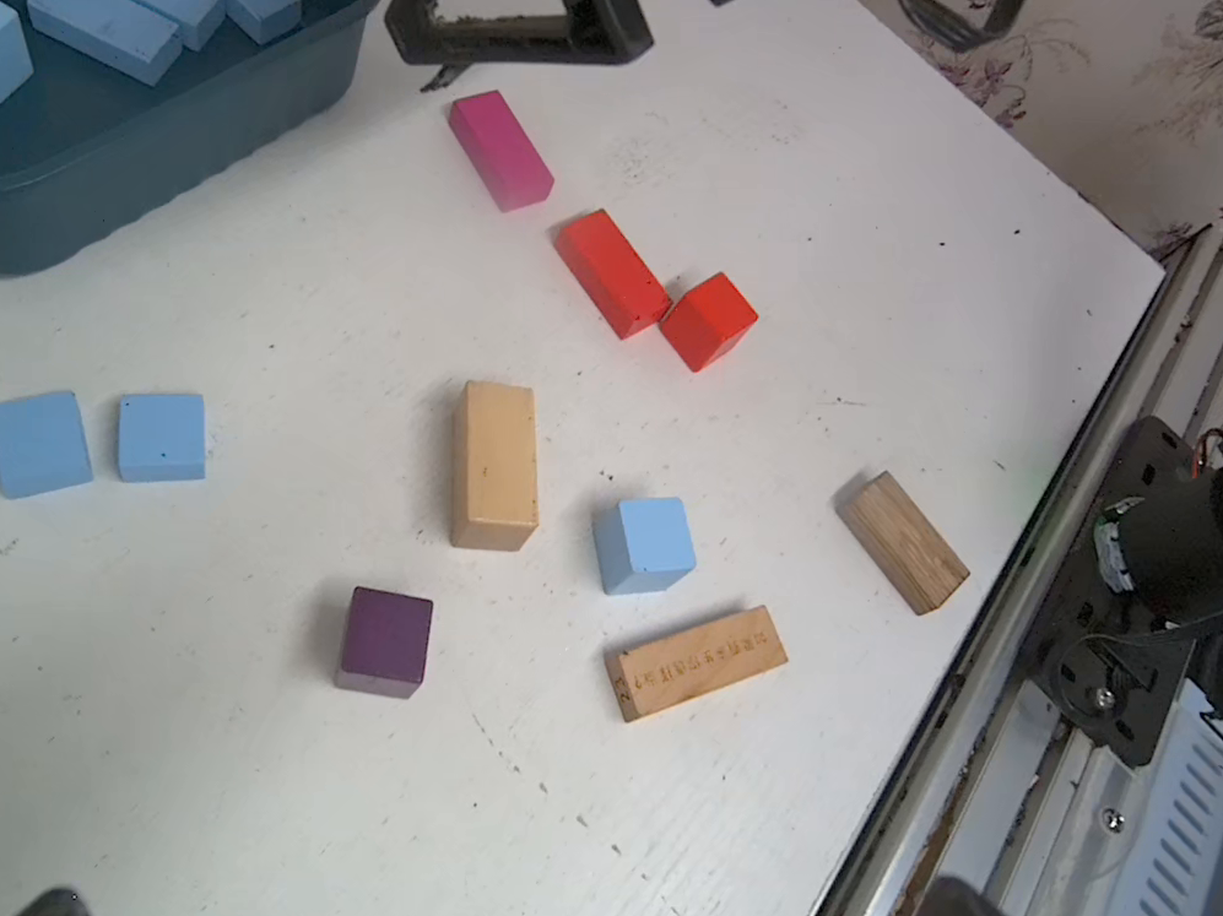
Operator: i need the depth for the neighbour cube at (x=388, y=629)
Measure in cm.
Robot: Around 29.4cm.
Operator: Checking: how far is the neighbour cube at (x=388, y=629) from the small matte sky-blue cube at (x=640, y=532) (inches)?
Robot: Approximately 4.3in.
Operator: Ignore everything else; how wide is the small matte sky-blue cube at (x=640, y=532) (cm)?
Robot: About 3.8cm across.
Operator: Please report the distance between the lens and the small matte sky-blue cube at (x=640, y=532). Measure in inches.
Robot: The depth is 13.3in.
